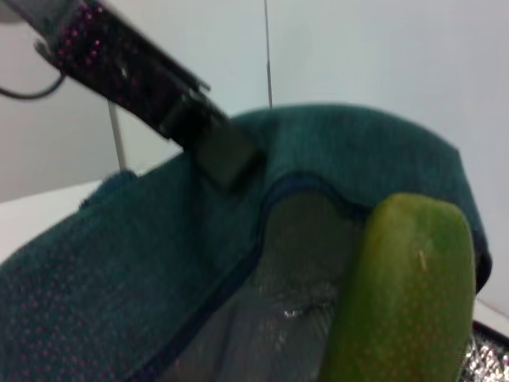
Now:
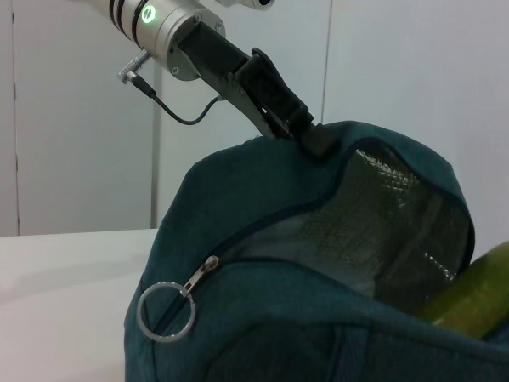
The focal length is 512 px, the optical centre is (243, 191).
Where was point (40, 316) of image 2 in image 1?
out of view
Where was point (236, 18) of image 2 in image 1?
out of view
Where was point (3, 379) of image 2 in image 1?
out of view
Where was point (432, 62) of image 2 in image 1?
out of view
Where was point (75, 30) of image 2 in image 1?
out of view
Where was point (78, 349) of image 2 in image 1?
out of view
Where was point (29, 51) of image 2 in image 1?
out of view
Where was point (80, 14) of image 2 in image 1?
out of view
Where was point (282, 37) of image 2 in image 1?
out of view
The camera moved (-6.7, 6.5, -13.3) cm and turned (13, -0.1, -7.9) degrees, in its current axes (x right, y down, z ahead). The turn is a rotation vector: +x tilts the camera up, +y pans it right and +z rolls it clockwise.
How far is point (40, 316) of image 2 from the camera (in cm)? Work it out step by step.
In image 1: out of view, so can't triangulate
Depth by eye ≈ 49.3 cm
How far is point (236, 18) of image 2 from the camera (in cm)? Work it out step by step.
In image 1: out of view, so can't triangulate
Depth by eye ≈ 95.1 cm
